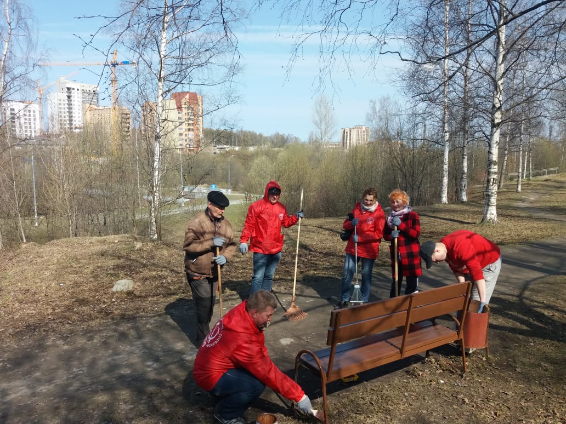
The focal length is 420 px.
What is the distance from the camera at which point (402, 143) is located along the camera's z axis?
2509 cm

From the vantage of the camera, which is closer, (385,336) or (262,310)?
(262,310)

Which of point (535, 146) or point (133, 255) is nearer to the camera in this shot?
point (133, 255)

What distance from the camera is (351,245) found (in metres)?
5.54

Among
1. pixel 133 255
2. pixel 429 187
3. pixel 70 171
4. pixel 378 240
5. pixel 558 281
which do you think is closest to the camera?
pixel 378 240

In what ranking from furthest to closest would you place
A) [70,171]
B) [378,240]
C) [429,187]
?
[429,187] → [70,171] → [378,240]

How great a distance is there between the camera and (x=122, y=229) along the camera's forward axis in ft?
72.6

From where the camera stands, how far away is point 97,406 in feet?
11.5

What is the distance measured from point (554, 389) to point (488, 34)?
3.45 m

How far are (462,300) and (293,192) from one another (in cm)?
2225

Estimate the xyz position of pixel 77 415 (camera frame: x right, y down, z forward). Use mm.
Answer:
(-1661, 1648, 3359)

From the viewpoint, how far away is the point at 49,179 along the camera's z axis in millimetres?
20547

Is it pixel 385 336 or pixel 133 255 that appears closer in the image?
pixel 385 336

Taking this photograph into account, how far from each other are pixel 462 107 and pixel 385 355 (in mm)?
11088

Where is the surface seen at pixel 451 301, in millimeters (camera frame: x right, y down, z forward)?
(1599, 845, 3938)

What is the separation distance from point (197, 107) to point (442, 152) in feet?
58.5

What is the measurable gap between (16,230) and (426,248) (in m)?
20.5

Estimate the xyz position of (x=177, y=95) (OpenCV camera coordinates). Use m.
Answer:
(-2.92, -3.24, 11.48)

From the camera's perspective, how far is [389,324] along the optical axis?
3.51 m

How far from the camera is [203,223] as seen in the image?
181 inches

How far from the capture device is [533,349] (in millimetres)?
4492

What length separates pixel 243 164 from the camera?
39906mm

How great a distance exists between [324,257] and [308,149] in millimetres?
22636
